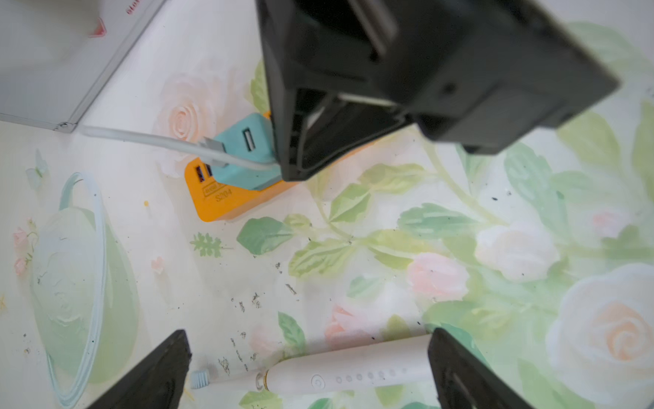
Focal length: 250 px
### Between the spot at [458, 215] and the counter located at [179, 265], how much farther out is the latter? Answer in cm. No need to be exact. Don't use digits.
seven centimetres

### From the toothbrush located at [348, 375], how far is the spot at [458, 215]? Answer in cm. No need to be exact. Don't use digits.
thirteen centimetres

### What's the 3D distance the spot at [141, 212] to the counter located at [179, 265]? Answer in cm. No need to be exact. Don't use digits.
seven centimetres

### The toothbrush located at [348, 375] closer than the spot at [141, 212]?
yes

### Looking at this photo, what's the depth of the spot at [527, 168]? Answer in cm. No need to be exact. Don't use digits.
seventeen centimetres

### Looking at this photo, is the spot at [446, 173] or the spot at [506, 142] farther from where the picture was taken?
the spot at [446, 173]

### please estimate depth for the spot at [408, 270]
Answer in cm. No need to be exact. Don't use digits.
nineteen centimetres

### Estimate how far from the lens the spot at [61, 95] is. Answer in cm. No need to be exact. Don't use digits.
twenty-four centimetres

